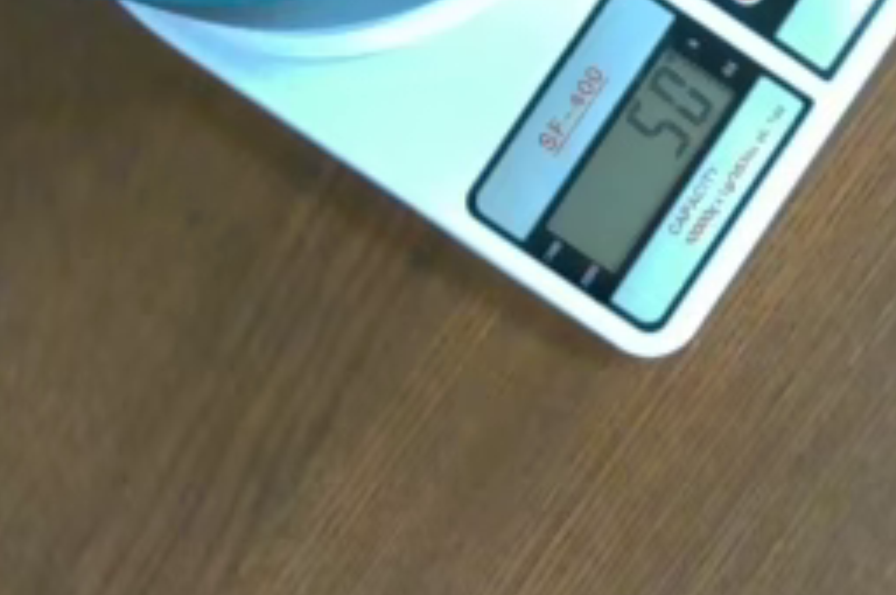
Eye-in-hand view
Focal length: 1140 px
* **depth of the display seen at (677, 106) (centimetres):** 27.0
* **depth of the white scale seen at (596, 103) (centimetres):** 27.0
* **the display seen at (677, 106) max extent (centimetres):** 5.1
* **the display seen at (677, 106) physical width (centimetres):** 2.0
